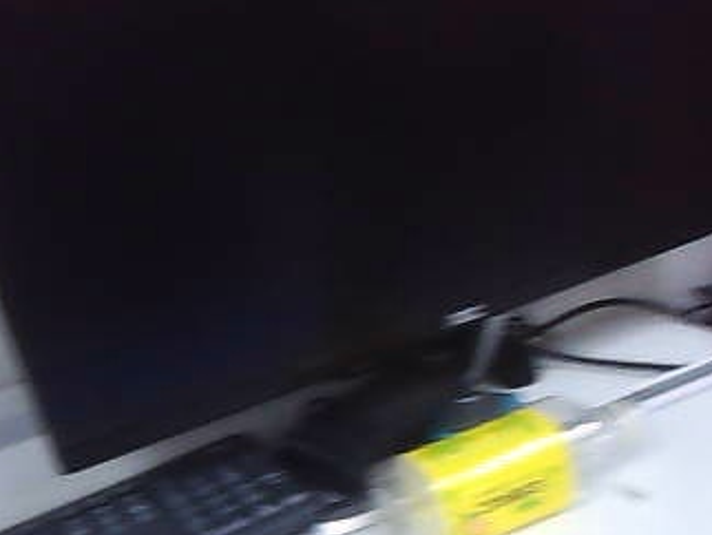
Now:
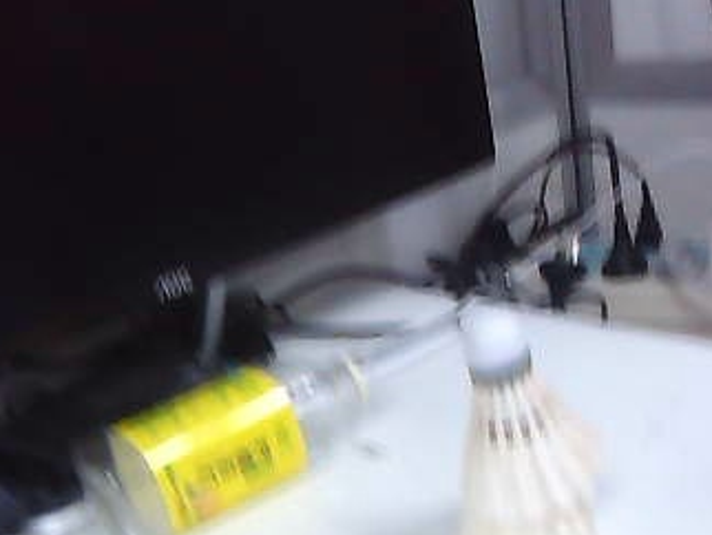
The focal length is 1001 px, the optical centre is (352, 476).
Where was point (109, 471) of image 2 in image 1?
[397, 496]
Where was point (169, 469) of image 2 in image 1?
[451, 500]
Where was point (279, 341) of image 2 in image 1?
[541, 362]
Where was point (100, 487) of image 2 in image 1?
[386, 506]
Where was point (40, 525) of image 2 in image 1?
[327, 525]
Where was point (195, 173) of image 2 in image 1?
[494, 217]
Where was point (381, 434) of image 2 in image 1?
[645, 478]
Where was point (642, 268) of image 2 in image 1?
out of view
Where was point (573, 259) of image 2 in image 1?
out of view
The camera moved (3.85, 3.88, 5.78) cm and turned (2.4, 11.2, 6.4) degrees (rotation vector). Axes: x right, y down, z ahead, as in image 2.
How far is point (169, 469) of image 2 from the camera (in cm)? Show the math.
In image 1: (451, 500)
Lens distortion: small
Corrected for the turn = (451, 500) rotated by (-2.4, -11.2, -6.4) degrees = (260, 542)
Shift in x = 260 − 169 = 91 px
Pixels from centre = 260 − 352 = -92 px
Depth = (focal length × move right − pixels from centre × move ahead) ÷ shift = (1001 × 3.85 − (-92) × 5.78) ÷ 91 = (3853.85 − (-531.76)) ÷ 91 = 4385.61 ÷ 91 = 48.2 cm
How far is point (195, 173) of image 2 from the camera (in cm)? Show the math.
In image 1: (494, 217)
Lens distortion: small
Corrected for the turn = (494, 217) rotated by (-2.4, -11.2, -6.4) degrees = (270, 260)
Shift in y = 260 − 173 = 87 px
Pixels from centre = 260 − 476 = -216 px
Depth = (focal length × move down − pixels from centre × move ahead) ÷ shift = (1001 × 3.88 − (-216) × 5.78) ÷ 87 = (3883.88 − (-1248.48)) ÷ 87 = 5132.36 ÷ 87 = 59.0 cm
